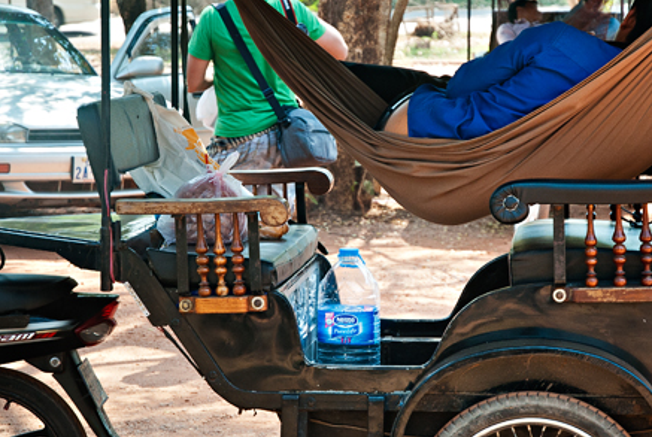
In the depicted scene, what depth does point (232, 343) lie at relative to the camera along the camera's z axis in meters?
2.96

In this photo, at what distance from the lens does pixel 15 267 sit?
23.6 feet

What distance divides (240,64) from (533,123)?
2329 millimetres

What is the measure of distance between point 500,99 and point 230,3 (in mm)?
2129

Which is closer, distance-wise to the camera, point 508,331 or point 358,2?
point 508,331

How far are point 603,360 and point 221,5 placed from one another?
2.82 m

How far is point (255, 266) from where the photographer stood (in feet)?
9.55

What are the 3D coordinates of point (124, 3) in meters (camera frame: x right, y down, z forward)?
(-2.54, -2.71, 12.89)

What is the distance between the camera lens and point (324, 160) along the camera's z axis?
189 inches

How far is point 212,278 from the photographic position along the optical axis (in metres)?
2.97

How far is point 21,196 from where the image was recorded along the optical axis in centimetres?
738

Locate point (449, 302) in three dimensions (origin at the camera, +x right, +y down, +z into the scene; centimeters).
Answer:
(78, 53, 634)

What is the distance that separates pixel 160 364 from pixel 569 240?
3.00 meters

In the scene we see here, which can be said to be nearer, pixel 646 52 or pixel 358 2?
pixel 646 52

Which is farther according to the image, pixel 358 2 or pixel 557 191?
pixel 358 2

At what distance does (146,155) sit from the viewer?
343cm

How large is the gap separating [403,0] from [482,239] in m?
3.91

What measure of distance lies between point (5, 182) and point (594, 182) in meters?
5.59

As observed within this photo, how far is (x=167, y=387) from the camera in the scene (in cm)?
502

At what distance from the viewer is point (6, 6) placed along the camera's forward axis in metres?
8.84

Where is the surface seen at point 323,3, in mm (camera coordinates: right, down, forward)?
(-25, -1854, 8717)
